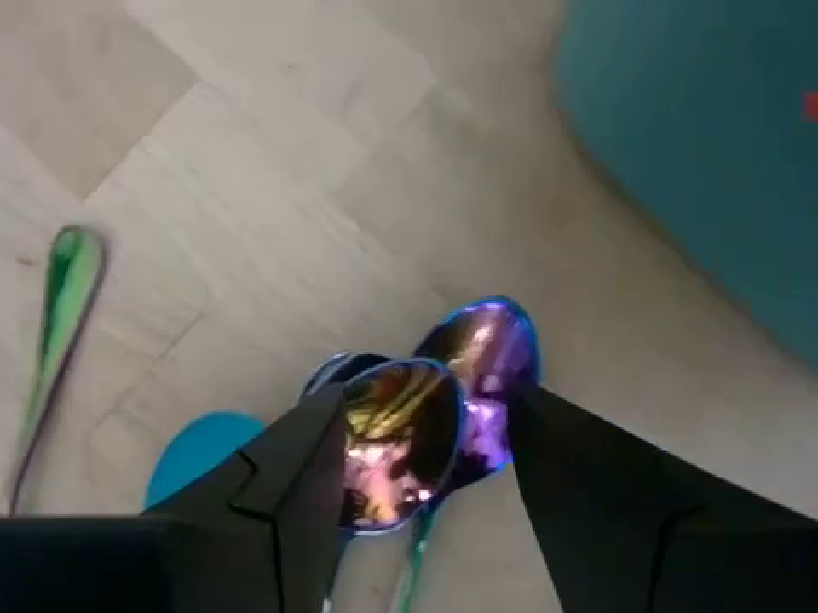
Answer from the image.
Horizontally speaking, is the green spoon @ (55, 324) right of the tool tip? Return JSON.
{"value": false}
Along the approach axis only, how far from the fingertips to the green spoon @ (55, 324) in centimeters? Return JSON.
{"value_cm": 4.3}
